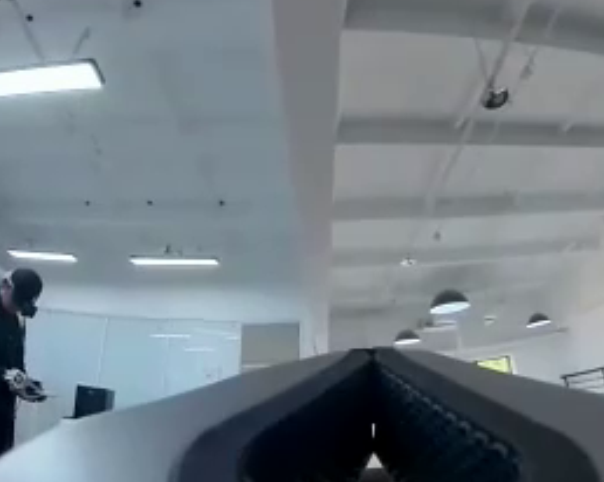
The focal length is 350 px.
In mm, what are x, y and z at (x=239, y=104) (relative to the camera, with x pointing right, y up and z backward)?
(-660, 1365, -3436)

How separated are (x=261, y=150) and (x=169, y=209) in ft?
6.92

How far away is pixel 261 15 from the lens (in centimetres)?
250.3

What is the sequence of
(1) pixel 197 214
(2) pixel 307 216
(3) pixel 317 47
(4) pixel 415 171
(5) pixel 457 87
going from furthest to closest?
(1) pixel 197 214, (4) pixel 415 171, (5) pixel 457 87, (2) pixel 307 216, (3) pixel 317 47

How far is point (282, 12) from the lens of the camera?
2.958 ft

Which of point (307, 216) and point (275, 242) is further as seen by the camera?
point (275, 242)

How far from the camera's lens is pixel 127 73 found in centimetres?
308.9

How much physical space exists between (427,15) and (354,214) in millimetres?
3151

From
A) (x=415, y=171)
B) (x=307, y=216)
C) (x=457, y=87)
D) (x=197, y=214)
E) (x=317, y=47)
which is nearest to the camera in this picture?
(x=317, y=47)

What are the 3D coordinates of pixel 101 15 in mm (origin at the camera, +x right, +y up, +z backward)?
(-1762, 1797, -2489)

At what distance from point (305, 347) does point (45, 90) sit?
5.26 metres

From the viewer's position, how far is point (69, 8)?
2.40 meters

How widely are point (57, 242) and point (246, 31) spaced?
6.00 m

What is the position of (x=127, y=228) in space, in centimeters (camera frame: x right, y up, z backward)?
(-295.3, 16.0, -590.6)

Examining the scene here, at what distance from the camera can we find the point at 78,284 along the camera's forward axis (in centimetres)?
642.7

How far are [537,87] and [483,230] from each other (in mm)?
3223

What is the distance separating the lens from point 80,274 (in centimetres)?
648.0

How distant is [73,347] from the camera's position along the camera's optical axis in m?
6.00

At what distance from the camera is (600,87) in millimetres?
2786

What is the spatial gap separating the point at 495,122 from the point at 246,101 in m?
2.75

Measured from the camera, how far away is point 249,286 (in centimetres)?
646.4

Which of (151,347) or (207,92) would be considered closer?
(207,92)
